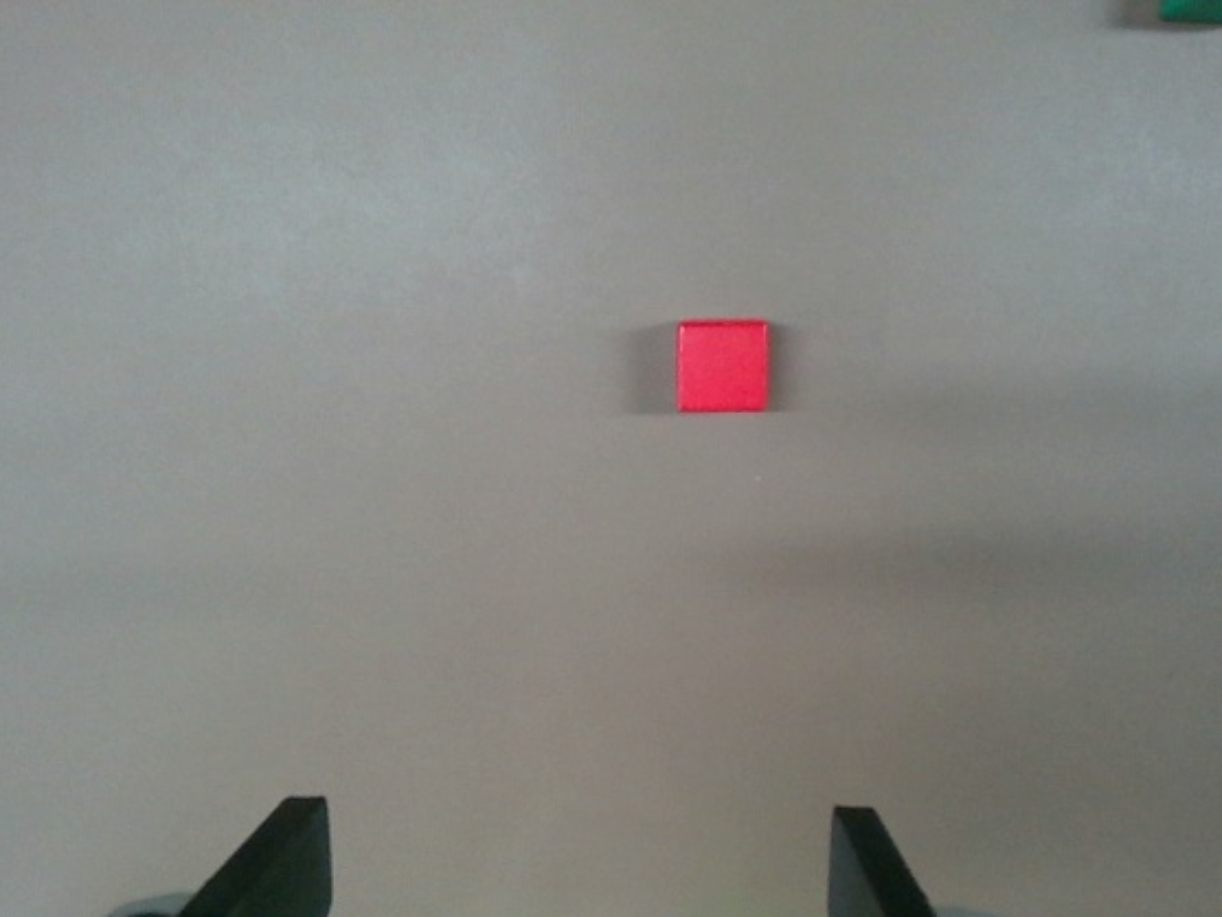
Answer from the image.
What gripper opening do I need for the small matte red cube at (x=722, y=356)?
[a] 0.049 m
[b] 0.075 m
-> [a] 0.049 m
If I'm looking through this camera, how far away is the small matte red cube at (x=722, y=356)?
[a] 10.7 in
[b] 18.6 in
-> [b] 18.6 in
